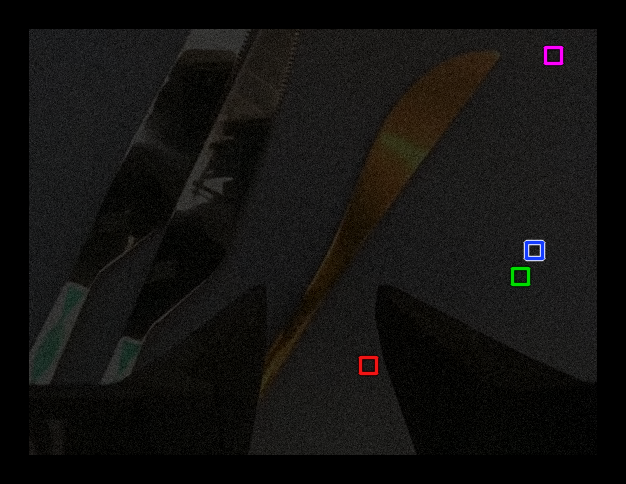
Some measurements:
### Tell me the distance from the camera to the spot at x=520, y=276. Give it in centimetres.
12.1 cm

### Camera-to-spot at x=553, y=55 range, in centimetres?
11.0 cm

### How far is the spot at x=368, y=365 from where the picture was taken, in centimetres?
12.6 cm

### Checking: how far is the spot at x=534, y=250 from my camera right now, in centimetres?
12.0 cm

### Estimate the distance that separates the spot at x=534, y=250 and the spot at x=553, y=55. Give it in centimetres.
5.6 cm

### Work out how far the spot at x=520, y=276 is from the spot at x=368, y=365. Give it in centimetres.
5.5 cm

